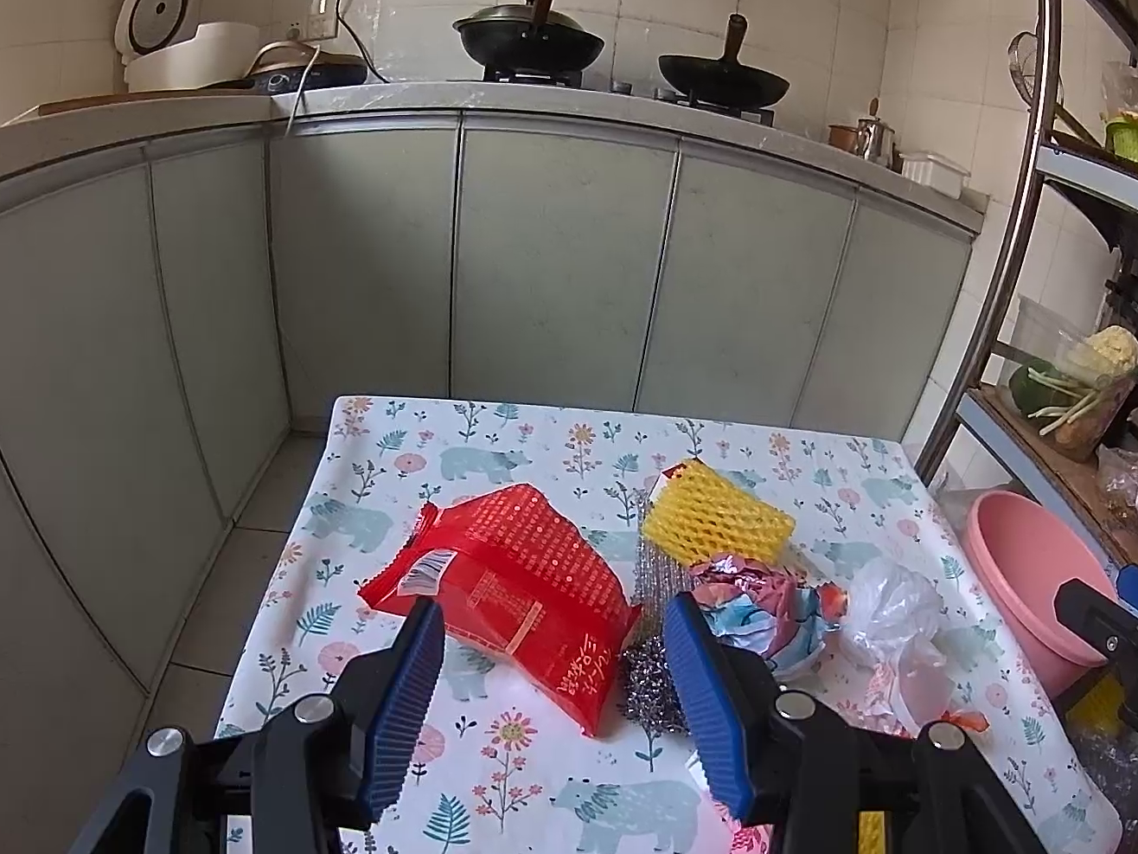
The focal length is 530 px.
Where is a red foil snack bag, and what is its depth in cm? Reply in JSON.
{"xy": [515, 578], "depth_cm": 22.9}
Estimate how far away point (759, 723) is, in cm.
7.4
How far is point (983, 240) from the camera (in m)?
0.867
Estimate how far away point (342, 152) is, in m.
0.791
